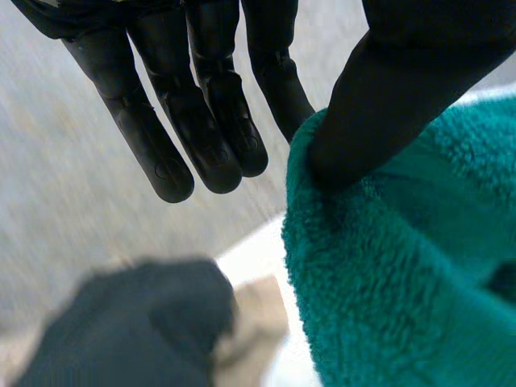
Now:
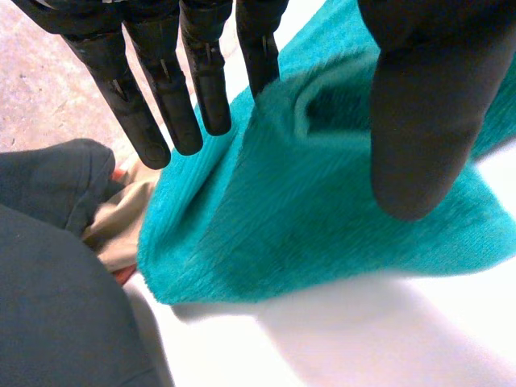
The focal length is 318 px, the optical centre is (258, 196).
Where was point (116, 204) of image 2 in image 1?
[232, 341]
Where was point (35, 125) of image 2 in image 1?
[161, 220]
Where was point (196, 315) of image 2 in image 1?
out of view
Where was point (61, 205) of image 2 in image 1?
[201, 345]
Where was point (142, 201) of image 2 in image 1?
[251, 343]
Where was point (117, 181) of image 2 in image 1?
[228, 309]
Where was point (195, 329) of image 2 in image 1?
out of view
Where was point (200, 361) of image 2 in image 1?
out of view
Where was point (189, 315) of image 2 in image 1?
out of view
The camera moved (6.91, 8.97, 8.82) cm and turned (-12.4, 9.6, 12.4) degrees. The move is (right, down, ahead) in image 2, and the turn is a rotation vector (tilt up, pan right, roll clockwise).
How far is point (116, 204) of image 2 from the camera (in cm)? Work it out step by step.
Match in image 1: (232, 341)
Lens distortion: small
Corrected for the turn = (232, 341) rotated by (12.4, -9.6, -12.4) degrees = (205, 274)
Shift in x = 205 - 116 = 89 px
Pixels from centre = 205 - 258 = -53 px
Depth = (focal length × move right - pixels from centre × move ahead) / shift = (318 × 6.91 - (-53) × 8.82) / 89 = (2197.38 - (-467.46)) / 89 = 2664.84 / 89 = 29.9 cm
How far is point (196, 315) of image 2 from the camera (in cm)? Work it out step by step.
Match in image 1: out of view, so can't triangulate
Estimated depth ≈ 21.2 cm
